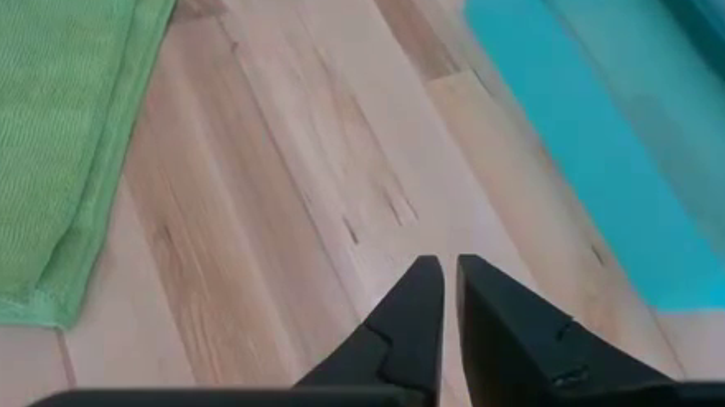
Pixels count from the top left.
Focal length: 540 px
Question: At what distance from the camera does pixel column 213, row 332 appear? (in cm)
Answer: 25.4

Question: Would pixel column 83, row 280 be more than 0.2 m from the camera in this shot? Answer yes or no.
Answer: yes

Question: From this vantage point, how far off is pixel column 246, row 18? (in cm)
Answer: 32.5

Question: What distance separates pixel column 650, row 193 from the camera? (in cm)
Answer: 25.7

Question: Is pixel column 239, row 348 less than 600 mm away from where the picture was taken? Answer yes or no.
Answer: yes

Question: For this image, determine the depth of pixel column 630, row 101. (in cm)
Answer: 35.6

